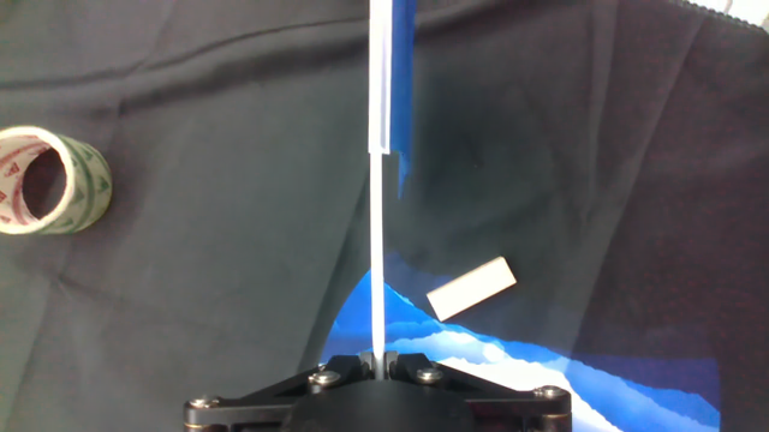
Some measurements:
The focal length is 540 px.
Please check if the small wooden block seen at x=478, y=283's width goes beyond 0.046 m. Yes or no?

no

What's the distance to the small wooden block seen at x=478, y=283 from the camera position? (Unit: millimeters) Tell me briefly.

The small wooden block seen at x=478, y=283 sits 469 mm from the camera.

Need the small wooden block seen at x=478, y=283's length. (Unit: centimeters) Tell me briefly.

The physical length of the small wooden block seen at x=478, y=283 comes to roughly 7.3 cm.

